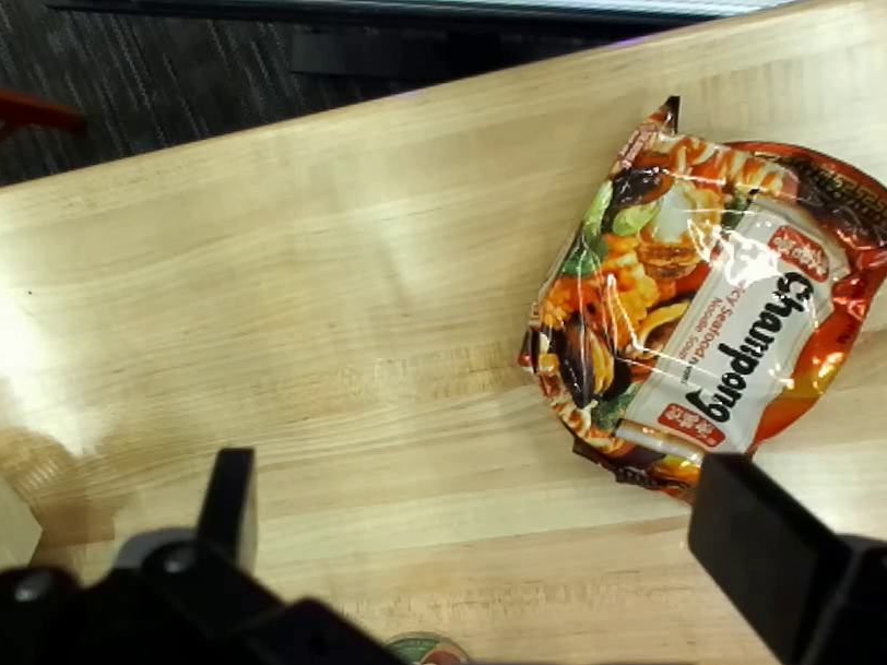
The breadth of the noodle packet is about 0.128 m.
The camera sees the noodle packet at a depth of 0.349 m.
